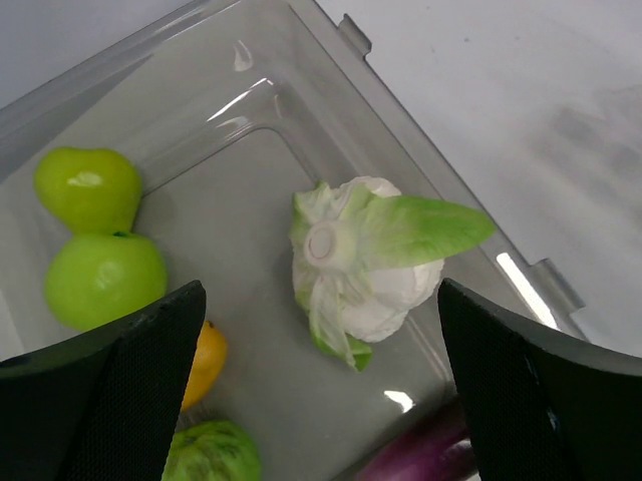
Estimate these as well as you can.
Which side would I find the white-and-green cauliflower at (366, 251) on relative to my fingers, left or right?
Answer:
right
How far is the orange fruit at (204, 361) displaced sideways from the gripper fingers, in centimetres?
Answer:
left: 8.0 cm
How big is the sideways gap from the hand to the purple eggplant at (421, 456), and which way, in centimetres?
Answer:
right: 6.7 cm
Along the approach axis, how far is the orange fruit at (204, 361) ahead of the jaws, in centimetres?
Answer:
around 2.3 cm
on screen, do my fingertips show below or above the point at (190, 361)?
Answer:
above
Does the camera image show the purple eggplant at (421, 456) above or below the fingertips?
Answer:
below
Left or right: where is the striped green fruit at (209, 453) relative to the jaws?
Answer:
left
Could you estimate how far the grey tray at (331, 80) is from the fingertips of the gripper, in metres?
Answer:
around 0.215 m
